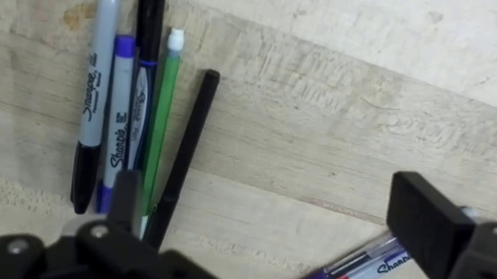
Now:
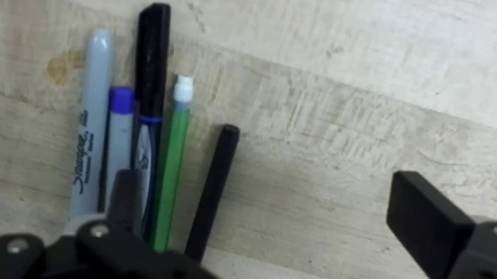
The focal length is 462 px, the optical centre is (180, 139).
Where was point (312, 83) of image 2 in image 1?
[280, 39]
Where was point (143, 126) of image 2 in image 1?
[142, 68]
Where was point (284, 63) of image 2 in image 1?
[258, 21]
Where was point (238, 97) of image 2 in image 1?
[220, 48]
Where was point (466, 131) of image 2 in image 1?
[400, 83]
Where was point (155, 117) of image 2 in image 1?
[151, 61]
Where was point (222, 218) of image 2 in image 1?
[202, 146]
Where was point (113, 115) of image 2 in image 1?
[117, 58]
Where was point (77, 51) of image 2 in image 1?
[88, 3]
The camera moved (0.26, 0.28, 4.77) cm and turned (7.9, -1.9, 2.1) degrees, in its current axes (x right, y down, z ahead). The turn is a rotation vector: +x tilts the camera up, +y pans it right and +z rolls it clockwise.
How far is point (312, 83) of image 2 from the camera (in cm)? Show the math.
Same point in image 1: (280, 39)
Lens distortion: small
With the camera's turn undone = (280, 39) rotated by (-7.9, 1.9, -2.1) degrees = (291, 100)
Parallax in x = 291 - 312 = -21 px
Pixels from centre = 291 - 180 = 111 px
Depth = (focal length * move right - pixels from centre * move ahead) / parallax = (462 * 0.26 - 111 * 4.77) / (-21) = (120.12 - 529.47) / (-21) = -409.35 / (-21) = 19.5 cm
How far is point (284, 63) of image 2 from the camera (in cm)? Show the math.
Same point in image 1: (258, 21)
Lens distortion: small
With the camera's turn undone = (258, 21) rotated by (-7.9, 1.9, -2.1) degrees = (269, 83)
Parallax in y = 83 - 63 = 20 px
Pixels from centre = 83 - 139 = -56 px
Depth = (focal length * move down - pixels from centre * move ahead) / parallax = (462 * 0.28 - (-56) * 4.77) / 20 = (129.36 - (-267.12)) / 20 = 396.48 / 20 = 19.8 cm
